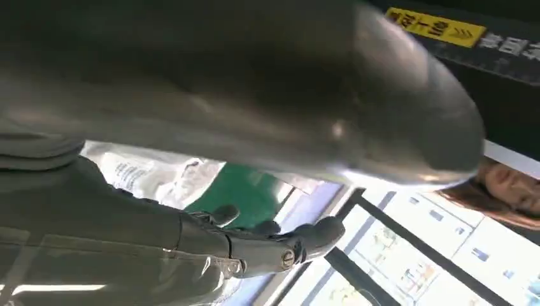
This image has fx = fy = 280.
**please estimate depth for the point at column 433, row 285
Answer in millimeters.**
Estimated at 2268 millimeters.

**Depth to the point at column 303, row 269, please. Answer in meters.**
Roughly 2.878 meters from the viewpoint.

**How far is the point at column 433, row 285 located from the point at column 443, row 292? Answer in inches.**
Straight line: 3.0 inches.

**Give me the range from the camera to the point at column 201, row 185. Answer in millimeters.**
Estimated at 446 millimeters.

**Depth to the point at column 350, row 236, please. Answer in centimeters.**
Somewhere near 278.3 centimeters.

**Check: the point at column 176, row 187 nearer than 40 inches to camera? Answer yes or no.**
yes

